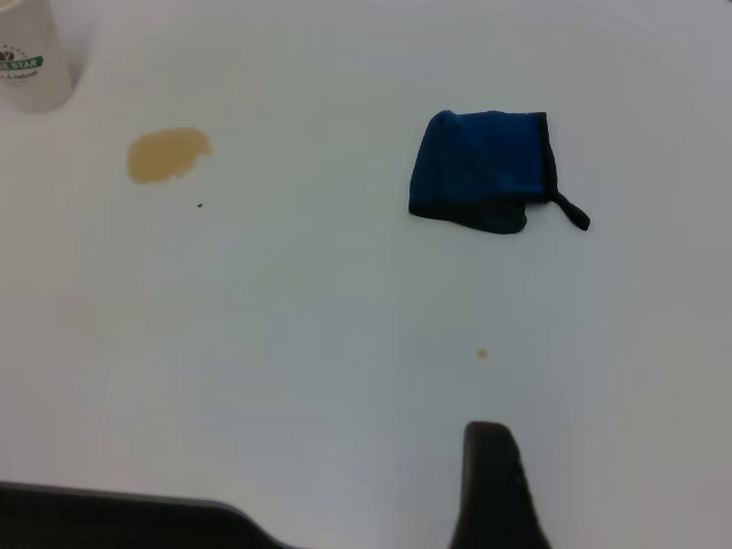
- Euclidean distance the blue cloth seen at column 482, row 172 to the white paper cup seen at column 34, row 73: 40 centimeters
